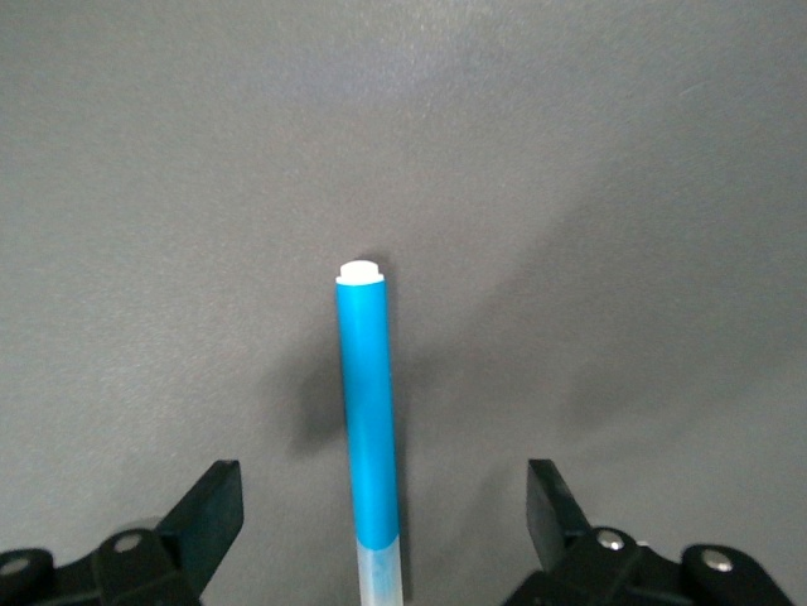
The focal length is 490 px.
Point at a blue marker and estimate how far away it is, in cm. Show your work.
Pixel: (359, 284)
Opposite edges: (349, 435), (394, 432)
Size in pixels = √((394 - 349)² + (435 - 432)²) = 45 px
True size ≈ 1.5 cm
Distance = focal length · true size / size in pixels = 490 · 1.5 / 45 = 16.3 cm
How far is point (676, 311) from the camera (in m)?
0.167
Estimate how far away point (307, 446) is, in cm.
17.0
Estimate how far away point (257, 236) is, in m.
0.158
